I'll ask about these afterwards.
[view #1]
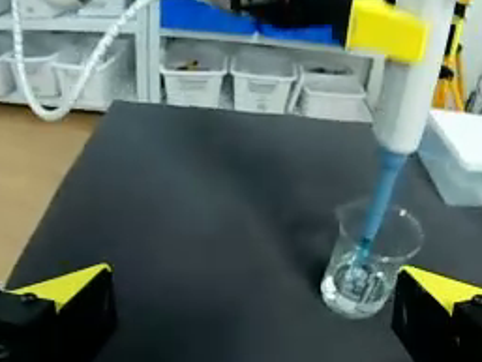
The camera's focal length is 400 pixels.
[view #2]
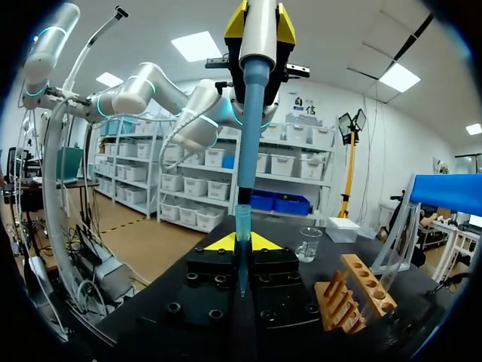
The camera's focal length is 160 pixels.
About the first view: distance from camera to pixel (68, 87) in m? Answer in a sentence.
Relative to the camera, pixel (68, 87) sits at a depth of 1.76 m.
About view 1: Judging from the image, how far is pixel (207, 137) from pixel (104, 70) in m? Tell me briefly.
Straight-line distance, pixel (207, 137) to pixel (104, 70): 1.44 m.
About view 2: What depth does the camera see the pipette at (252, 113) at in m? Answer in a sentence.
The camera's distance to the pipette at (252, 113) comes out to 0.08 m.
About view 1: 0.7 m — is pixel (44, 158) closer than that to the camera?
No.
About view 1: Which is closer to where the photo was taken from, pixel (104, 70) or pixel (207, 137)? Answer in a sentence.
Of pixel (104, 70) and pixel (207, 137), the shallower in depth is pixel (207, 137).
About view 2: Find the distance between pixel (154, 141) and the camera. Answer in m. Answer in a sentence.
From the lens, pixel (154, 141) is about 2.12 m away.
